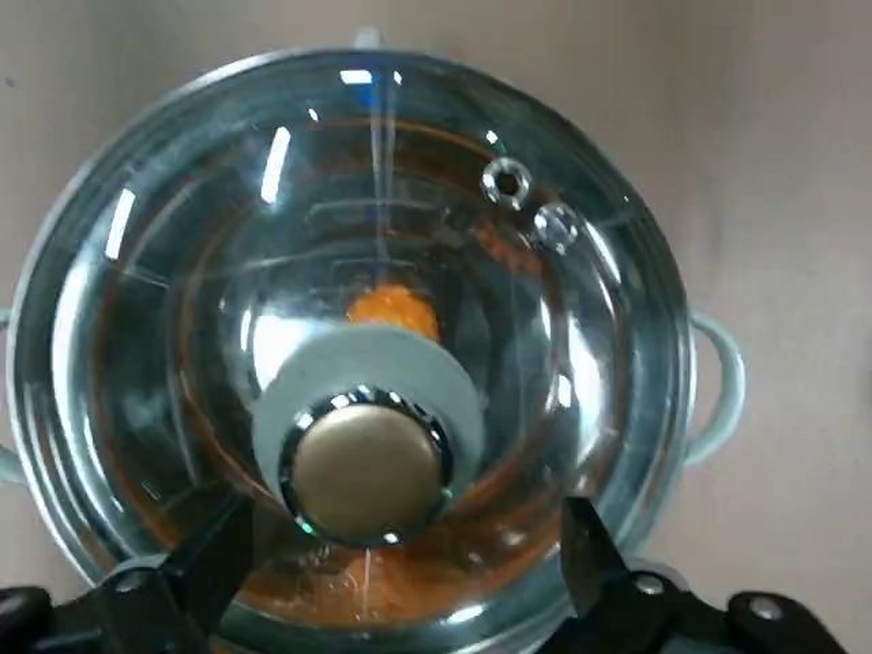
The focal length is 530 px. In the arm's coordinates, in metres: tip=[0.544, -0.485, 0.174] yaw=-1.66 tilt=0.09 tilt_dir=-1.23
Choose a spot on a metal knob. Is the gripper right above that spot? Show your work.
Metal knob: pixel (364, 469)
Spot straight below the gripper: (410, 505)
Error right in the picture ≈ -0.011 m
Error up in the picture ≈ 0.021 m
Picture right, in the arm's axes = (cos(yaw), sin(yaw)) = (cos(-1.66), sin(-1.66)) = (-0.089, -0.996)
Picture up, in the arm's axes = (-sin(yaw), cos(yaw)) = (0.996, -0.089)
Move = error right × picture right + error up × picture up = -0.011 × (-0.089, -0.996) + 0.021 × (0.996, -0.089) = (0.022, 0.009) m
New position = tip + move = (0.544, -0.485) + (0.022, 0.009) = (0.566, -0.476) m
Distance to move = √(0.022² + 0.009²) = 0.024 m
Lined up (within 0.02 m)? 0.024 ≥ 0.02, so no
